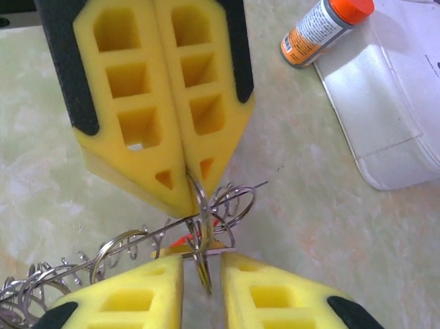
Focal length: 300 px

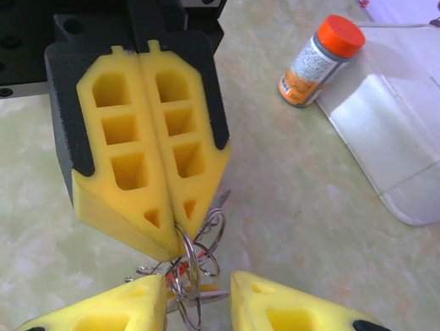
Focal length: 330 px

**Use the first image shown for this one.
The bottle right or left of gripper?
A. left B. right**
B

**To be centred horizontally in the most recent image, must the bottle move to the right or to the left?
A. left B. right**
A

